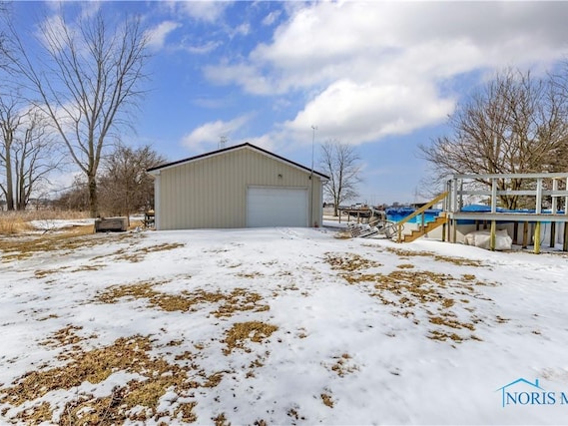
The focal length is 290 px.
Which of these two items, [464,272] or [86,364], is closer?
[86,364]

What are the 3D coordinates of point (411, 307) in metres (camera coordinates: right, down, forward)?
(1.68, 1.25, 3.79)

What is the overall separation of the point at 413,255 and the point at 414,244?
181cm

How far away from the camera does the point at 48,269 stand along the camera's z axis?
5817 millimetres

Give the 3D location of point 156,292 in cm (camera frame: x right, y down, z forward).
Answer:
(-190, 119, 434)

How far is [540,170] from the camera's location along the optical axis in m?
12.9

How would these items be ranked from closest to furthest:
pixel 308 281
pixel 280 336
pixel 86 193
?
1. pixel 280 336
2. pixel 308 281
3. pixel 86 193

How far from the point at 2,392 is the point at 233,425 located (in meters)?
1.74

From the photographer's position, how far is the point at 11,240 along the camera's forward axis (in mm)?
10516

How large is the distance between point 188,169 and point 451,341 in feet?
39.6

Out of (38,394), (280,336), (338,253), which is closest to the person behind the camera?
(38,394)

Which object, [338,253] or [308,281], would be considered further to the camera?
[338,253]

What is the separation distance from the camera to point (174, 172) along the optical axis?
41.7ft

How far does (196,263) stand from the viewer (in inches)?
246

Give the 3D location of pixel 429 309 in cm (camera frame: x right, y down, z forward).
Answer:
(189, 126, 373)

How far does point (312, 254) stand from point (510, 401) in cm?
533

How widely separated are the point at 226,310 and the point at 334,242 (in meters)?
6.25

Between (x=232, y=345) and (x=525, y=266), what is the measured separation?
6.77 m

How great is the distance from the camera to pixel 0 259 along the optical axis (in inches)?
274

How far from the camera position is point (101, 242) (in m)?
9.56

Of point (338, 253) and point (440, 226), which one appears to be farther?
point (440, 226)

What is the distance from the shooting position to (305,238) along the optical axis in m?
10.2

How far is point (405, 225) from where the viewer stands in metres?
11.0
